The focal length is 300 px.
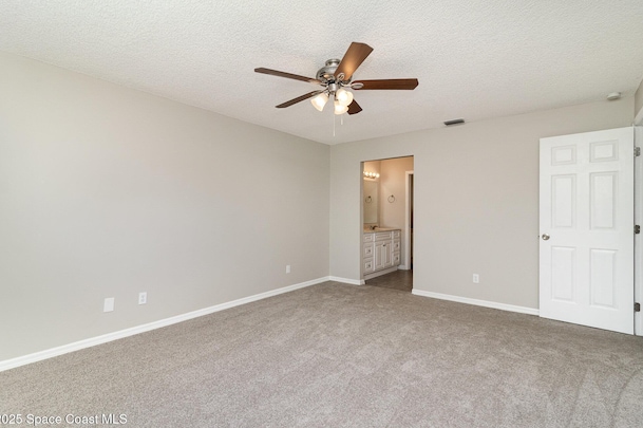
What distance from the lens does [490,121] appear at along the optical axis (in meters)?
3.97

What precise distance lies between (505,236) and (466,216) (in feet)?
1.76

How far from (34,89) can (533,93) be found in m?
4.64

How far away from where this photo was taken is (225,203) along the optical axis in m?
3.87

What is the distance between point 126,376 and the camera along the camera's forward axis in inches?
87.2

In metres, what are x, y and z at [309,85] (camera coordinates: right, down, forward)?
(-0.11, -1.25, 2.90)

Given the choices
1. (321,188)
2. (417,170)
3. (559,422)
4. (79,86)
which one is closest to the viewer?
(559,422)

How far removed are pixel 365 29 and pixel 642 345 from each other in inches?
146

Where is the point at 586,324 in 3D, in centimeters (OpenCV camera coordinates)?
(288, 120, 325)

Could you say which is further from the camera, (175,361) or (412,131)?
(412,131)

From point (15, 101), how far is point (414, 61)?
325 cm

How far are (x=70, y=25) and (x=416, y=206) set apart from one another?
168 inches

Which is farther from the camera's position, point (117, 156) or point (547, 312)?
point (547, 312)

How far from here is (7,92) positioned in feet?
7.77

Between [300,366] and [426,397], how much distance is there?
0.95m

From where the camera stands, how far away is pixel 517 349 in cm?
269

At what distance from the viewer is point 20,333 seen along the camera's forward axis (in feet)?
7.89

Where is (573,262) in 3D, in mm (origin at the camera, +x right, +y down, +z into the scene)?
(2816, 541, 3342)

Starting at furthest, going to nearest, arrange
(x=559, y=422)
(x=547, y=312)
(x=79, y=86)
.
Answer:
(x=547, y=312)
(x=79, y=86)
(x=559, y=422)

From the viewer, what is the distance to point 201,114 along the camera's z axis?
3.62 metres

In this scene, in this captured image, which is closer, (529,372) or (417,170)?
(529,372)

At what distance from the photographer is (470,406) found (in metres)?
1.88

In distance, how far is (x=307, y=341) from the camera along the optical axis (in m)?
2.84
